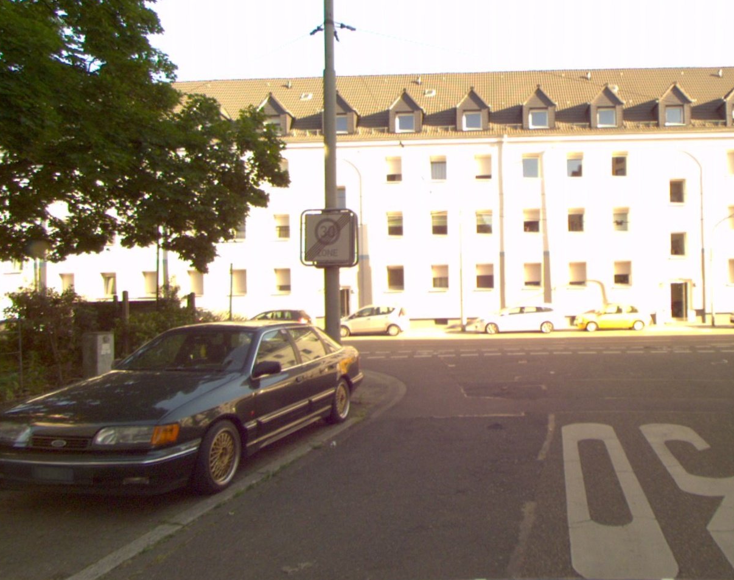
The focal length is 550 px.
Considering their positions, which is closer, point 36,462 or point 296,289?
point 36,462

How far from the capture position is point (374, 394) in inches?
417

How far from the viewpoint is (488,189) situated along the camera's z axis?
30.6 metres

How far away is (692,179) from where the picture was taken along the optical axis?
28.0m

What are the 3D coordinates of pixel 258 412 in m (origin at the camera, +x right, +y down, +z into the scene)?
(-0.96, 1.19, 5.67)

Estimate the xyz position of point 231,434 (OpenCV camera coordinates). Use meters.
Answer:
(-1.12, 1.29, 5.26)

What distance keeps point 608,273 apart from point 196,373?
2754 cm

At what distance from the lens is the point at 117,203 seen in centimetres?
1249

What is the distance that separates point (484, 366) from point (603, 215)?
1929 cm

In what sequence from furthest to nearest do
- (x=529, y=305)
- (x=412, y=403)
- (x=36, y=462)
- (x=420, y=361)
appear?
(x=529, y=305), (x=420, y=361), (x=412, y=403), (x=36, y=462)

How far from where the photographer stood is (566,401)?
337 inches

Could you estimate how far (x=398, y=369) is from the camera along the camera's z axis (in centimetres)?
1411

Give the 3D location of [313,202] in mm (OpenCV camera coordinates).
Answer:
(-2606, -4936, 32864)

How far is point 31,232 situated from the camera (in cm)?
1352

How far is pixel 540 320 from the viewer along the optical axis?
26.3 meters

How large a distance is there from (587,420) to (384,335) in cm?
2171

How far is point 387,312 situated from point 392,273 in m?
3.81

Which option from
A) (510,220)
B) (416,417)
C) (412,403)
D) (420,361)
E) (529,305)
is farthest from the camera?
(510,220)

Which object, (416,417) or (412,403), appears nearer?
(416,417)

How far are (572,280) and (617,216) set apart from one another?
4.50 meters

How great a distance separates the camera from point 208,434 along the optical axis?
5.00m

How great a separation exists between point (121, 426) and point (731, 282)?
3212 cm

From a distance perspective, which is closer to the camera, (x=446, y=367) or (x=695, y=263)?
(x=446, y=367)
